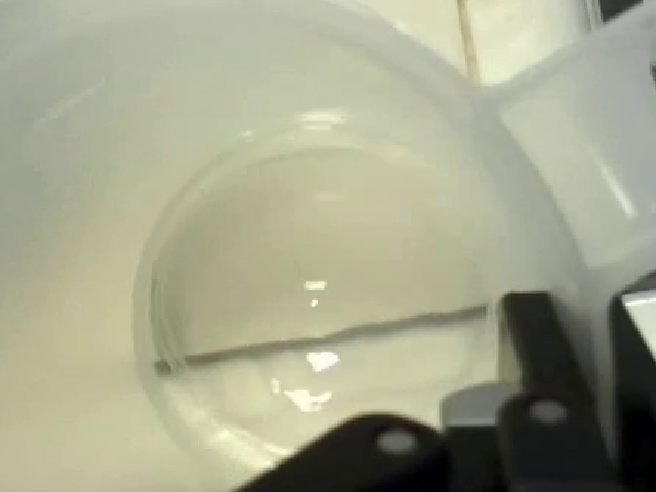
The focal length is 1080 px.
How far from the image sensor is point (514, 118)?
167 mm

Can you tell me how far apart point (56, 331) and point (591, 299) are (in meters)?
0.11

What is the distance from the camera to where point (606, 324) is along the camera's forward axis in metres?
0.15

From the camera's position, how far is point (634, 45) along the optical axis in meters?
0.15

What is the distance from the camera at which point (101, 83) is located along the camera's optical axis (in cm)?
18.7

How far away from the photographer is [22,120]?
18.8 cm

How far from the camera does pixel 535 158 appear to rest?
16.5 cm

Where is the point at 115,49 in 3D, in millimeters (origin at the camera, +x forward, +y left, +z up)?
(182, 35, 33)

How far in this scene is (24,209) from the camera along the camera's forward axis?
200 millimetres

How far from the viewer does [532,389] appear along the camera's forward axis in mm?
133

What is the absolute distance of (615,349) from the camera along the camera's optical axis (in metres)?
0.14

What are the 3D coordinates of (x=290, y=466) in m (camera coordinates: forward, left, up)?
(0.117, 0.004, -0.024)

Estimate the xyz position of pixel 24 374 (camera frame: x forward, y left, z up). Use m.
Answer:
(0.211, 0.058, -0.025)
